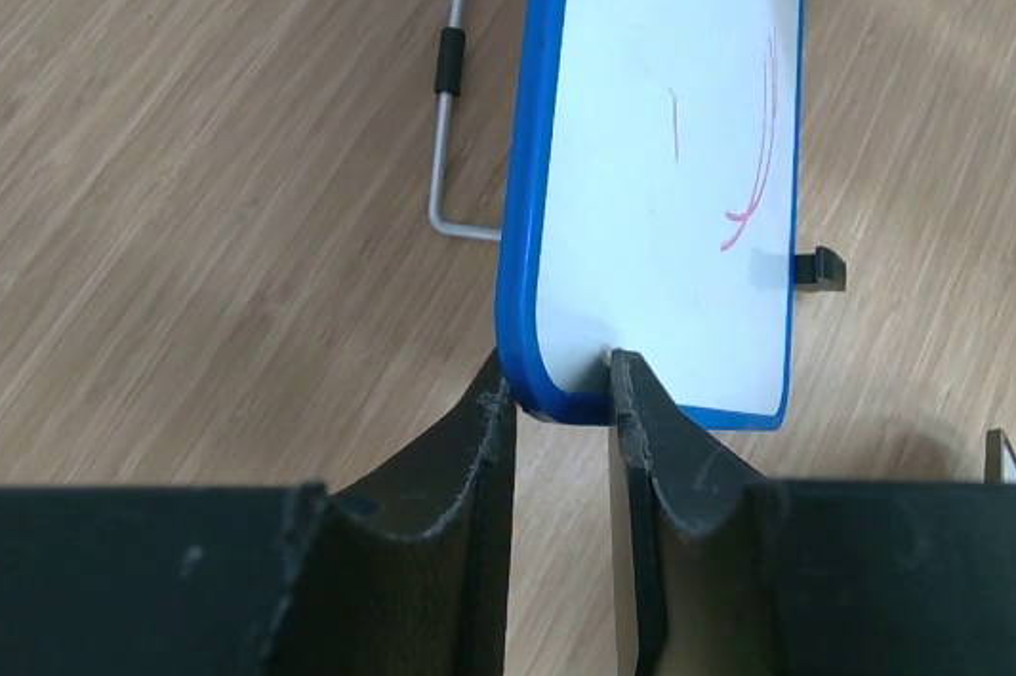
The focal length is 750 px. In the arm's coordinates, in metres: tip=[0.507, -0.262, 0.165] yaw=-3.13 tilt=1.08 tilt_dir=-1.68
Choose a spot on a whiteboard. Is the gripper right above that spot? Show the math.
Whiteboard: at (662, 242)
Where the gripper would land: (568, 366)
Gap right in the picture ≈ 0.026 m
Gap up in the picture ≈ 0.030 m
Picture right, in the arm's axes = (cos(yaw), sin(yaw)) = (cos(-3.13), sin(-3.13)) = (-1.000, -0.012)
Picture up, in the arm's axes = (-sin(yaw), cos(yaw)) = (0.012, -1.000)
Move = gap right * picture right + gap up * picture up = 0.026 * (-1.000, -0.012) + 0.030 * (0.012, -1.000) = (-0.026, -0.030) m
Target = tip + move = (0.507, -0.262) + (-0.026, -0.030) = (0.481, -0.292) m
Distance to move = sqrt((-0.026)^2 + (-0.030)^2) = 0.040 m
Lined up (within 0.02 m)? 0.040 >= 0.02, so no
